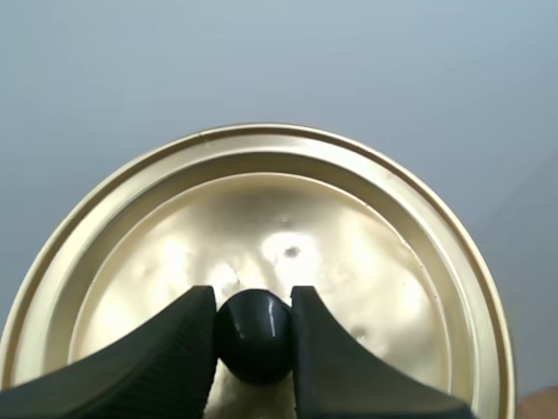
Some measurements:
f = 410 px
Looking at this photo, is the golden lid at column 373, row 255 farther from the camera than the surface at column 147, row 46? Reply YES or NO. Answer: NO
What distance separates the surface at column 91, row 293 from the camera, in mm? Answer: 155 mm
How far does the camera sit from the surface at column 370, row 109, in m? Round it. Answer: 0.41 m
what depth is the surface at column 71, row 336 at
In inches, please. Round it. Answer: 6 in
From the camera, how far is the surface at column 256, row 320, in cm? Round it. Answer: 12 cm
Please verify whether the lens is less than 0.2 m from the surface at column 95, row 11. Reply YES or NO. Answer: NO
